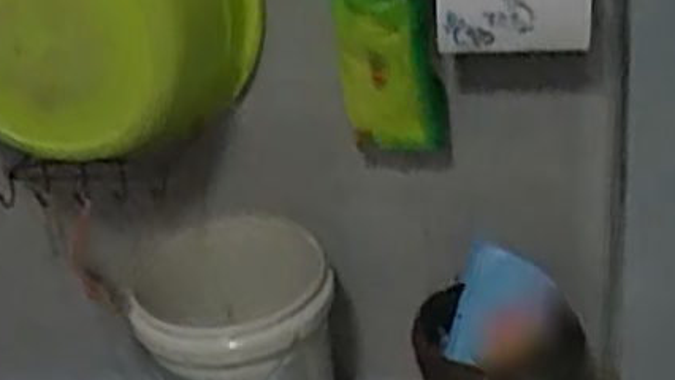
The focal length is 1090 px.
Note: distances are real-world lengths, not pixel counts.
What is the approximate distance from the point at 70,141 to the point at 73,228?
0.835 feet

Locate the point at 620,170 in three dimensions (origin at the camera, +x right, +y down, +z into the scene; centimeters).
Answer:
(47.4, -3.3, 181.2)

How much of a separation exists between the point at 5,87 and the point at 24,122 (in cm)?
5.4

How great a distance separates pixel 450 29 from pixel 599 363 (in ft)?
2.366

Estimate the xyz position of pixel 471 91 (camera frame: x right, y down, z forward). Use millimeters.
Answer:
(239, -177, 1947)

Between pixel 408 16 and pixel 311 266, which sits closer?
pixel 408 16

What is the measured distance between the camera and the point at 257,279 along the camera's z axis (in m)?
1.896

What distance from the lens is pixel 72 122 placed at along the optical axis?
4.906 feet

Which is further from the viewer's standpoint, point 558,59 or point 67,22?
point 558,59

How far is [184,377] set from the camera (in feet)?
5.739

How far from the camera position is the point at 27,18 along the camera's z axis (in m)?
1.520

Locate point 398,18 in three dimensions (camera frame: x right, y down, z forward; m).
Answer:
(0.087, -0.245, 1.563)

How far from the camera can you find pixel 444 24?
1.553 metres

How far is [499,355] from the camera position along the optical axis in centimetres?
199.8

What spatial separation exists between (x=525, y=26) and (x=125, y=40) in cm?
55.4

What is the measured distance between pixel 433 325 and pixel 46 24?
734mm

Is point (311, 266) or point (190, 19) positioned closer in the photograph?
point (190, 19)

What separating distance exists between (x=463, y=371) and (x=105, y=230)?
59.9 cm

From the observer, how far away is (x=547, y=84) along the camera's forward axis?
1810mm

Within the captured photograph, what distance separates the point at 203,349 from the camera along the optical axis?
5.667 ft

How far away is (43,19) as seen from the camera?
151.8cm

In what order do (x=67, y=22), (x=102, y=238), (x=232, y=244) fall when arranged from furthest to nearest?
1. (x=232, y=244)
2. (x=102, y=238)
3. (x=67, y=22)

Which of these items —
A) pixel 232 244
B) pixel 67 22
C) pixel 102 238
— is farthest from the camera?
pixel 232 244
